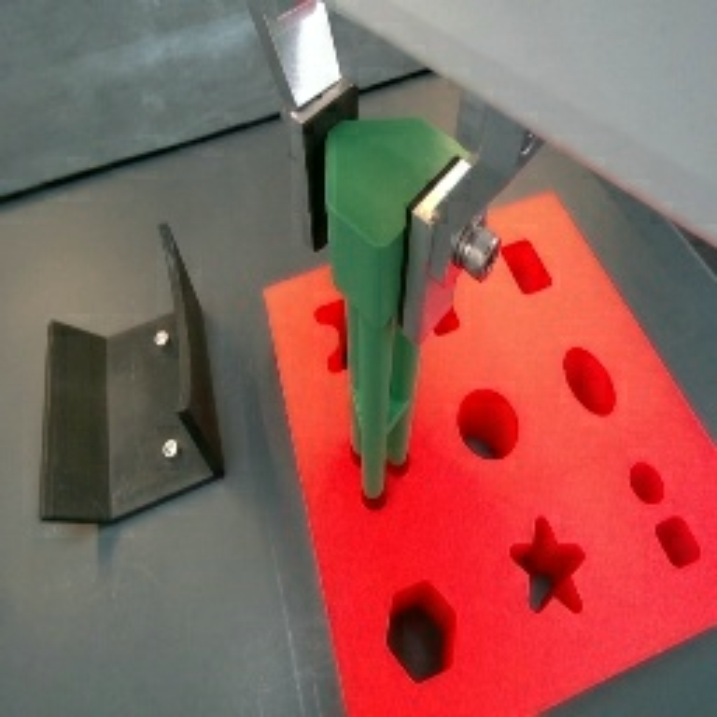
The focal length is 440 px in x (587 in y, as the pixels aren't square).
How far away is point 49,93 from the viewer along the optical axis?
0.43 metres

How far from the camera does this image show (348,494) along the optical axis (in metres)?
0.24

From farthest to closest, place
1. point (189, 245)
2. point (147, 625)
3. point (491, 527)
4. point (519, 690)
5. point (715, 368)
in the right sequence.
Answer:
1. point (189, 245)
2. point (715, 368)
3. point (147, 625)
4. point (491, 527)
5. point (519, 690)

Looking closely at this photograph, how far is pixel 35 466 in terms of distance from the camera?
1.023 ft

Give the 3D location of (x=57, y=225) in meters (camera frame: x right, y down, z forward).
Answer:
(-0.281, -0.096, 0.415)

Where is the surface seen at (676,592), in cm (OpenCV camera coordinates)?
(16.1, 8.7, 21.3)

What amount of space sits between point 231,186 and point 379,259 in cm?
34.8

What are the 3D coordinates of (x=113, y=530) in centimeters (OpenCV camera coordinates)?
(-15.8, 8.7, 29.0)

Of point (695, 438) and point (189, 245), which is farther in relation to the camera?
point (189, 245)

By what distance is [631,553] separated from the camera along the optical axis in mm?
222

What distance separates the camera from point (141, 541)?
0.29 m

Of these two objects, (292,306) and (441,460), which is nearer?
(441,460)

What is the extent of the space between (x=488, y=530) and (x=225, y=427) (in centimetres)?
18.9

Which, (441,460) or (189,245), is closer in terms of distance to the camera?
(441,460)

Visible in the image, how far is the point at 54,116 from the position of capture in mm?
433

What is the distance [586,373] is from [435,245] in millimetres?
211

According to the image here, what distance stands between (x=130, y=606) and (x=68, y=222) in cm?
29.2

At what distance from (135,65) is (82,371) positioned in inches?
10.16

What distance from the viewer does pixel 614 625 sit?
20.8cm

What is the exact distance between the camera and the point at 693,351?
0.33 m

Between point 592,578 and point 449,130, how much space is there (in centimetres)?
34.6

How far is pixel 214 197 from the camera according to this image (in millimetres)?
420

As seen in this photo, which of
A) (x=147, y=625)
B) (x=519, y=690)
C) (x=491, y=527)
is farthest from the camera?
(x=147, y=625)
